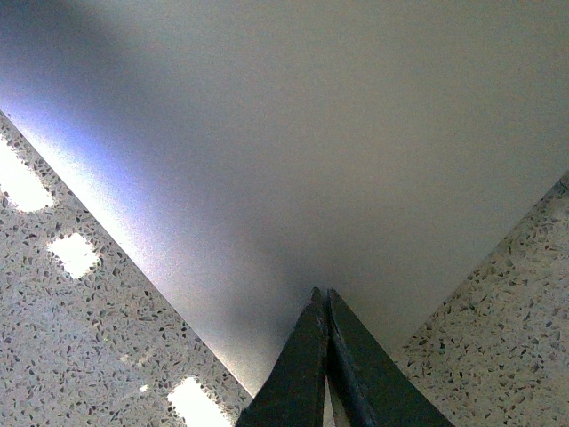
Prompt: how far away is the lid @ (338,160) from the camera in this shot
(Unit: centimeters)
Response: About 11.5 cm from the camera.

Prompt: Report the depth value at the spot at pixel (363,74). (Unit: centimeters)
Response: Somewhere near 11.8 cm.

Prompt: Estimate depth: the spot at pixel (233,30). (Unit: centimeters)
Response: Around 12.0 cm.

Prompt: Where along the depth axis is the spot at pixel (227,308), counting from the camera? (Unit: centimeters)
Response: I'd estimate 12.5 cm.

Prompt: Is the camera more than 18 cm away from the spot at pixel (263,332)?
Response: No.

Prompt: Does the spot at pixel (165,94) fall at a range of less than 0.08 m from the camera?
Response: No.

